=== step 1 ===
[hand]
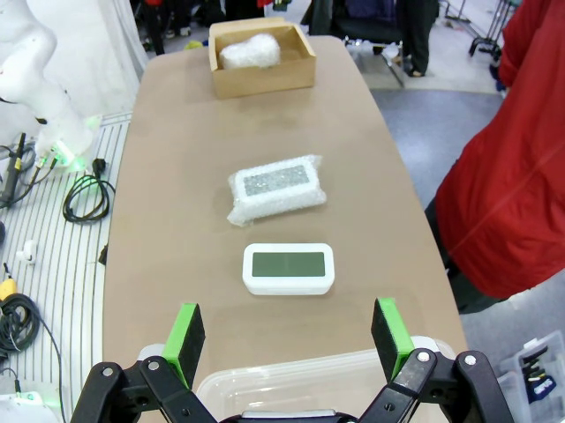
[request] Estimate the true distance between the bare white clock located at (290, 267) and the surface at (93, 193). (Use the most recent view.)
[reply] roughly 0.610 meters
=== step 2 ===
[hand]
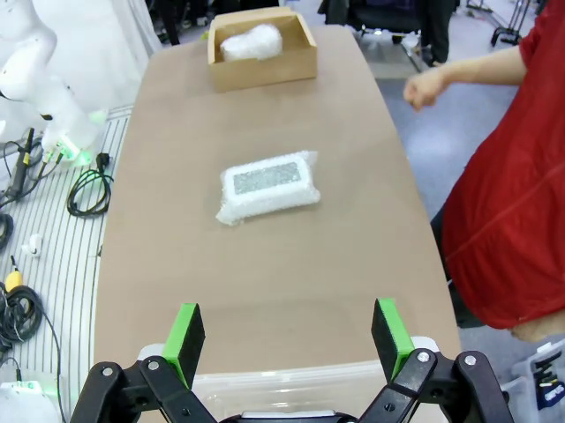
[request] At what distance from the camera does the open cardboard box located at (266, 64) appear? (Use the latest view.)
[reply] Maybe 0.663 meters.
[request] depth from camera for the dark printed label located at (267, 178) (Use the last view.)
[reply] The depth is 0.521 meters.
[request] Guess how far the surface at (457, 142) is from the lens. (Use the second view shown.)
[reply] I'd estimate 1.749 meters.
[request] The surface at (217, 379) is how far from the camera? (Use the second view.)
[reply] About 0.339 meters from the camera.
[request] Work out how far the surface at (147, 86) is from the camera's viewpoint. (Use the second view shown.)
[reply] About 0.757 meters from the camera.
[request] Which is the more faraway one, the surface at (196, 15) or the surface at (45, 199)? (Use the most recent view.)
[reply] The surface at (196, 15) sits farther back.
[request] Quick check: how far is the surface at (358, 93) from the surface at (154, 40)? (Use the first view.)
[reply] Roughly 1.832 meters.
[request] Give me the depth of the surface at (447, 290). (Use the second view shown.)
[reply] About 0.464 meters.
